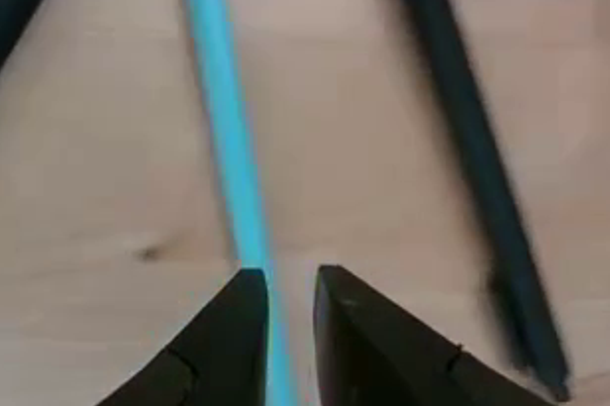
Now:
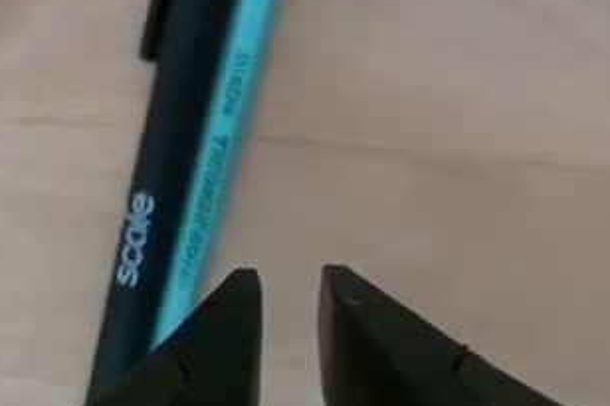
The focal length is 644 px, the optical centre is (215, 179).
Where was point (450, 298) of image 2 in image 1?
[220, 182]
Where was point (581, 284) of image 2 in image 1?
[330, 152]
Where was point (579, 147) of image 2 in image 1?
[309, 24]
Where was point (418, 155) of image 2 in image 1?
[169, 42]
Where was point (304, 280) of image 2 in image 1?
[75, 184]
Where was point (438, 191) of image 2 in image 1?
[192, 76]
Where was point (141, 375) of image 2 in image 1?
on the gripper
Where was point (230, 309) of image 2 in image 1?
on the gripper
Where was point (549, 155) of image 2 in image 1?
[285, 33]
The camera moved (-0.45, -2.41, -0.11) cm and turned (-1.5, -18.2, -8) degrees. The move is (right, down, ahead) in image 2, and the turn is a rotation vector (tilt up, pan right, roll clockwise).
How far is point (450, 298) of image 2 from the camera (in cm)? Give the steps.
Same point in image 1: (220, 182)
Lens distortion: small
With the camera's turn undone = (220, 182) rotated by (1.5, 18.2, 8) degrees = (432, 180)
Disparity in y = 180 - 298 = -118 px
Pixels from centre = 180 - 179 = 1 px
Depth = (focal length * move down - pixels from centre * move ahead) / disparity = (644 * (-2.41) - 1 * (-0.11)) / (-118) = (-1552.04 - (-0.11)) / (-118) = -1551.93 / (-118) = 13.2 cm
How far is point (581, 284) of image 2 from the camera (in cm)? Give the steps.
Same point in image 1: (330, 152)
Lens distortion: small
With the camera's turn undone = (330, 152) rotated by (1.5, 18.2, 8) degrees = (566, 165)
Disparity in y = 165 - 284 = -119 px
Pixels from centre = 165 - 179 = -14 px
Depth = (focal length * move down - pixels from centre * move ahead) / disparity = (644 * (-2.41) - (-14) * (-0.11)) / (-119) = (-1552.04 - 1.54) / (-119) = -1553.58 / (-119) = 13.1 cm
